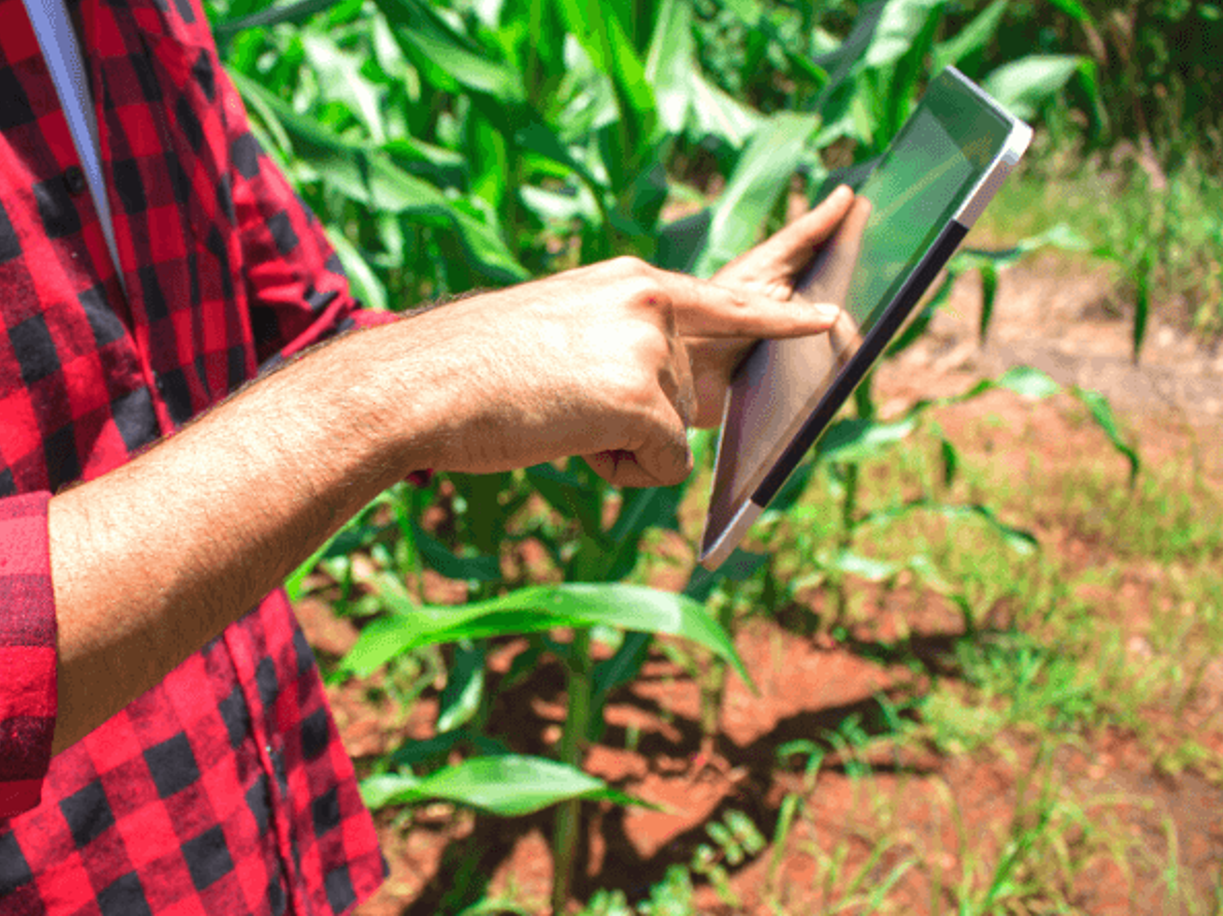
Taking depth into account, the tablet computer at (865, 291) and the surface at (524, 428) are 166 mm apart.
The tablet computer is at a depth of 516 mm.
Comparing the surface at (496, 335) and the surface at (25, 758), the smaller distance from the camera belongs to the surface at (25, 758).
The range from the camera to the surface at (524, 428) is 467 mm.
